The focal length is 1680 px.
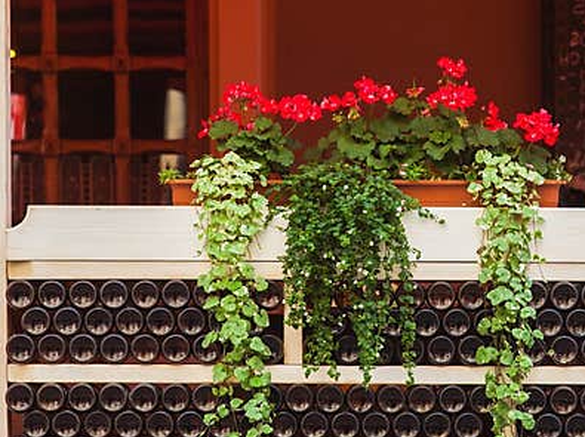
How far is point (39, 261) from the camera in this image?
190 inches

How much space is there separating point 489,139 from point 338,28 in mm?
3124

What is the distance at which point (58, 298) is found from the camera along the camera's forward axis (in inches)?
191

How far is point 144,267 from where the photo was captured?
4834mm

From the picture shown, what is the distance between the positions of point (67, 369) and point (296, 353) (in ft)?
2.16

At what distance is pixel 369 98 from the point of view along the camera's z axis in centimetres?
490

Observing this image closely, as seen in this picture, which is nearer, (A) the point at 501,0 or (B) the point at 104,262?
(B) the point at 104,262

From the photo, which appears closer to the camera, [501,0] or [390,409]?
[390,409]

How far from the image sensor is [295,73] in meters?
7.83

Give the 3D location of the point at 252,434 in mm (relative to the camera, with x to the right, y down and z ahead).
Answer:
(-113, 613, 4762)

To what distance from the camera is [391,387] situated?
4852mm

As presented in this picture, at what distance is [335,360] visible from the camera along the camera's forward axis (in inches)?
189

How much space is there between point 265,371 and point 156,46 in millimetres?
2724

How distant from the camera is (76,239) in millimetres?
4828

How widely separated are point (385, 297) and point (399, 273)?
8cm

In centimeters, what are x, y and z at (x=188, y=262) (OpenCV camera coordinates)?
(-30, 13, 482)

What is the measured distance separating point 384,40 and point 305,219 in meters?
3.32

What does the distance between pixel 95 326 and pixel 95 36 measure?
8.45 feet

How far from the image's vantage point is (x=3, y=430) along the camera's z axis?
4.90 m

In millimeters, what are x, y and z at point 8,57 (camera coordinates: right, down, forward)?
(-807, -458, 4822)

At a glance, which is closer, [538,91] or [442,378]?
[442,378]
